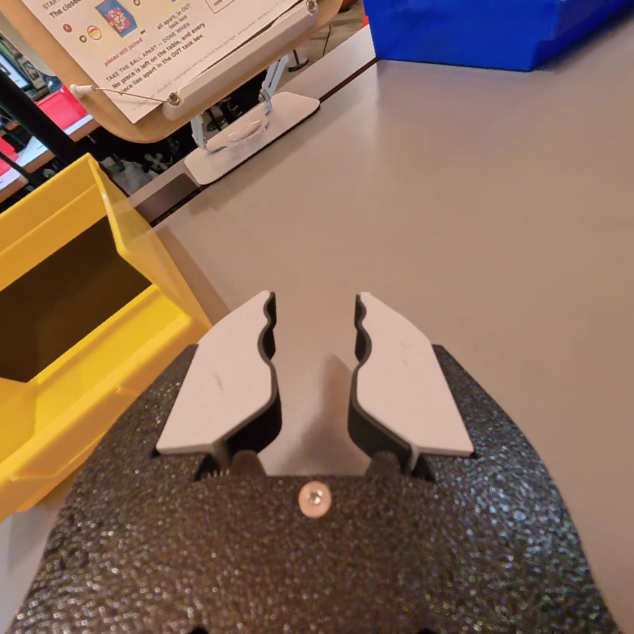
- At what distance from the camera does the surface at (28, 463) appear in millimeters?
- Roughly 159 mm
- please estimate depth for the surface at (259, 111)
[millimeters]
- Roughly 467 mm
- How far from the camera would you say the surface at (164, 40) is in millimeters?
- Roughly 272 mm
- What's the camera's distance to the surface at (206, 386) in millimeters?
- Roughly 76 mm
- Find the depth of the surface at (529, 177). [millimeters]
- Roughly 202 mm
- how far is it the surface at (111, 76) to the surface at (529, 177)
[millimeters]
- Roughly 393 mm
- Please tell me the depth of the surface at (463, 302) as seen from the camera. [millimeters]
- Roughly 169 mm
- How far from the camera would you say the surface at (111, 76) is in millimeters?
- Roughly 263 mm
